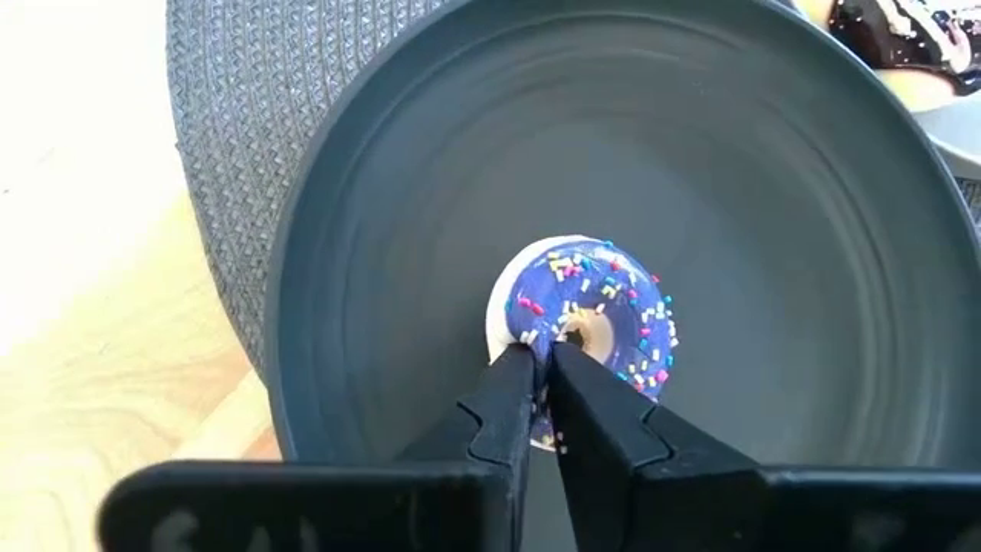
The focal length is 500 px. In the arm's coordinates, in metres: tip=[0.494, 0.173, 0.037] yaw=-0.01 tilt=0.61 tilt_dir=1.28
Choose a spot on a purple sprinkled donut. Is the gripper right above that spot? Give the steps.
Purple sprinkled donut: at (590, 313)
Going straight down, the gripper lands at: (510, 374)
Offset right in the image: about 0.011 m
Offset up in the image: about 0.011 m
Image right, in the arm's axes = (cos(yaw), sin(yaw)) = (cos(-0.01), sin(-0.01)) = (1.000, -0.010)
Image up, in the arm's axes = (-sin(yaw), cos(yaw)) = (0.010, 1.000)
Move = offset right * image right + offset up * image up = 0.011 * (1.000, -0.010) + 0.011 * (0.010, 1.000) = (0.011, 0.011) m
Goal = tip + move = (0.494, 0.173) + (0.011, 0.011) = (0.505, 0.184) m
Length of the move = sqrt(0.011^2 + 0.011^2) = 0.016 m
Lined up (within 0.02 m)? 0.016 < 0.02, so yes
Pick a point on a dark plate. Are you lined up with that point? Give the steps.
Dark plate: at (767, 215)
Going straight down, the gripper lands at: (510, 374)
Offset right in the image: about 0.084 m
Offset up in the image: about 0.050 m
Image right, in the arm's axes = (cos(yaw), sin(yaw)) = (cos(-0.01), sin(-0.01)) = (1.000, -0.010)
Image up, in the arm's axes = (-sin(yaw), cos(yaw)) = (0.010, 1.000)
Move = offset right * image right + offset up * image up = 0.084 * (1.000, -0.010) + 0.050 * (0.010, 1.000) = (0.085, 0.049) m
Goal = tip + move = (0.494, 0.173) + (0.085, 0.049) = (0.579, 0.222) m
Length of the move = sqrt(0.085^2 + 0.049^2) = 0.098 m
Lined up (within 0.02 m)? 0.098 >= 0.02, so no
